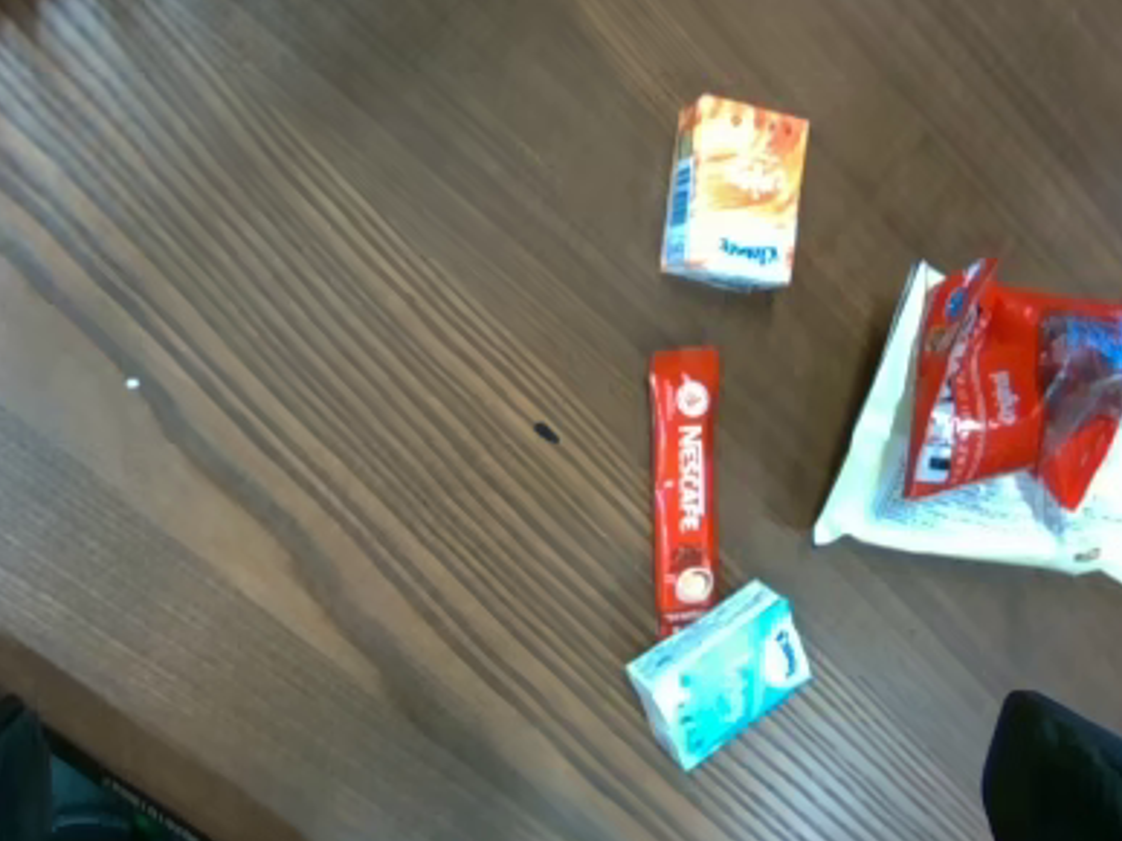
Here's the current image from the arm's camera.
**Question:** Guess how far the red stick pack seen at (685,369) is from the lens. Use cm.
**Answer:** 41.3 cm

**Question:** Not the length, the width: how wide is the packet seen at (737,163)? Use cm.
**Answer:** 5.4 cm

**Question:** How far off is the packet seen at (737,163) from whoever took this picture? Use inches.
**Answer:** 15.6 in

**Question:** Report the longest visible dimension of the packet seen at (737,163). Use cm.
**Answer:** 7.7 cm

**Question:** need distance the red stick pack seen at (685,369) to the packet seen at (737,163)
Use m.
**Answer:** 0.090 m

